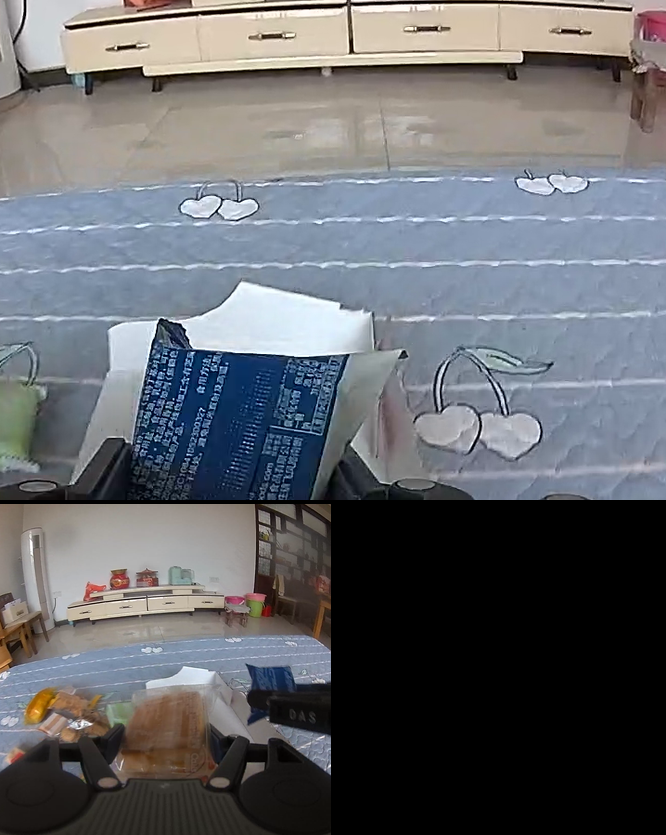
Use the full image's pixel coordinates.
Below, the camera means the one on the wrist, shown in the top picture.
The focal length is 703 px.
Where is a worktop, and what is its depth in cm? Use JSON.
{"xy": [636, 296], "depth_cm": 28.7}
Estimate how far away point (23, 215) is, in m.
0.546
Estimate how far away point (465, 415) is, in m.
0.245
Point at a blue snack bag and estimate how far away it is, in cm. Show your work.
Position in the image: (237, 453)
Edges: (132, 448), (316, 482)
Apparent span = sqrt((316 - 132)^2 + (482 - 448)^2) = 187 px
Physical span ≈ 3.3 cm
Distance from the camera = focal length * physical span / apparent span = 703 * 3.3 / 187 = 12.4 cm
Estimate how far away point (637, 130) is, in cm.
181.1
